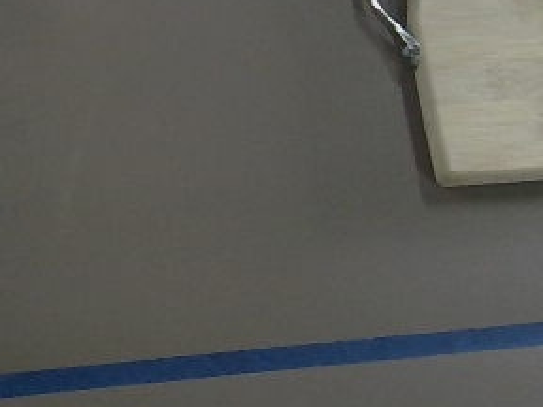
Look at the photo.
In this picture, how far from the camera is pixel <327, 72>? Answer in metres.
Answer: 0.43 metres
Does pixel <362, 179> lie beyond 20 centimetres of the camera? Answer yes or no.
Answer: Yes
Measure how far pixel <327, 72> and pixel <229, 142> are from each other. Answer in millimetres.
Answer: 61 millimetres
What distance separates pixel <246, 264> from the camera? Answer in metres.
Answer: 0.40 metres
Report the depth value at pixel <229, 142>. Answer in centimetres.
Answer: 41 centimetres
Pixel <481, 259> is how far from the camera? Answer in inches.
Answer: 16 inches
